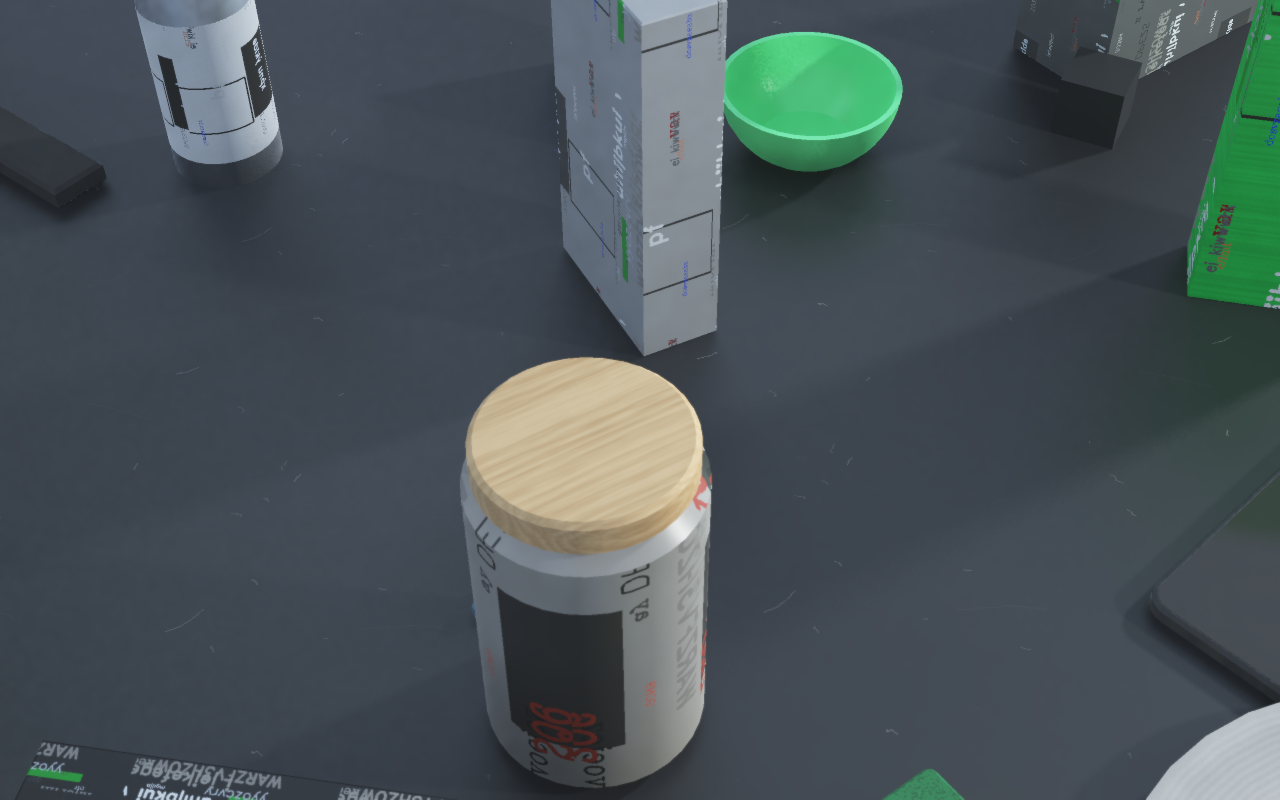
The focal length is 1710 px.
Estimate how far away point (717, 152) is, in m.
0.709
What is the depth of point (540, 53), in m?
0.940
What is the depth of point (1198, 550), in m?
0.681
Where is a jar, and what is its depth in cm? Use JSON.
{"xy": [589, 567], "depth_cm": 52.4}
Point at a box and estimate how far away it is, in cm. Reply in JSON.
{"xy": [643, 158], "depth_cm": 69.2}
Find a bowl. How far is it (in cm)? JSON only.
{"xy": [810, 99], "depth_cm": 89.4}
